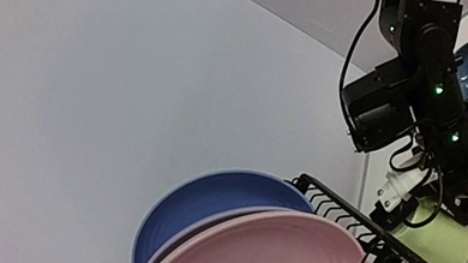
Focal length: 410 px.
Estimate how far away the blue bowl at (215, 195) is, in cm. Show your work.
True span ≈ 15.8 cm
Edges: (134, 242), (286, 183)
Span in pixels = √((286 - 134)² + (242 - 183)²) = 163 px
Distance = focal length × true span / span in pixels = 410 × 15.8 / 163 = 39.7 cm
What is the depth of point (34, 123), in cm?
61.1
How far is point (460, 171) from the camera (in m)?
0.374
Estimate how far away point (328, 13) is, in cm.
87.4
